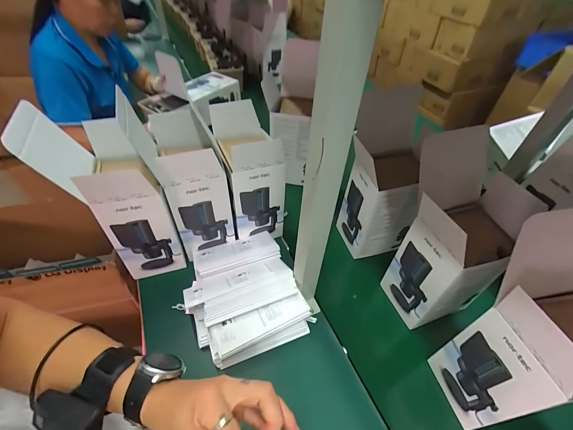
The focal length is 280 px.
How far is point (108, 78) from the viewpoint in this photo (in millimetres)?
851

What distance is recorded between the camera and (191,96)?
0.985m

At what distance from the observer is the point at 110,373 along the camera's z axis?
11.76 inches

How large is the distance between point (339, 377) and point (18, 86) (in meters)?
1.410

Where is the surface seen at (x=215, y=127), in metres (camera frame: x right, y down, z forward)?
(-0.174, -0.216, 0.699)

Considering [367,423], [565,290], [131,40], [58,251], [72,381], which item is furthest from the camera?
[131,40]

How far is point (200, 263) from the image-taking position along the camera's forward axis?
24.14 inches

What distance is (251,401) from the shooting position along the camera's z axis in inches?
10.36

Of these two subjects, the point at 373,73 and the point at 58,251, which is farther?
the point at 373,73

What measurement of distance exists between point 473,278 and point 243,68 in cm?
109.1

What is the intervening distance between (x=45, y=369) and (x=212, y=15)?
5.990 feet

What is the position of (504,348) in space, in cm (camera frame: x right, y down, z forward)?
(29.1, 17.8, 38.0)

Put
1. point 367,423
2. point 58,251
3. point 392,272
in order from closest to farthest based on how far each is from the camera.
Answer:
point 367,423, point 392,272, point 58,251

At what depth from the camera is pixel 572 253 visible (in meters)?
0.355

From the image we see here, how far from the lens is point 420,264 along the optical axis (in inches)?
20.36

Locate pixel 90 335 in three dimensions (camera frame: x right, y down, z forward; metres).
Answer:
(-0.229, 0.141, 0.332)

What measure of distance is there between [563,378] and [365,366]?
19.95 inches

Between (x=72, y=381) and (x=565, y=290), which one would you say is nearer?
(x=72, y=381)

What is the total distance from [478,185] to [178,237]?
574 millimetres

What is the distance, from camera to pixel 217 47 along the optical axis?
1298mm

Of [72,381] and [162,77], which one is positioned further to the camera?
[162,77]

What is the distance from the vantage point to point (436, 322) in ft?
2.019

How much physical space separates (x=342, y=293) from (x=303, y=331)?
0.976 feet
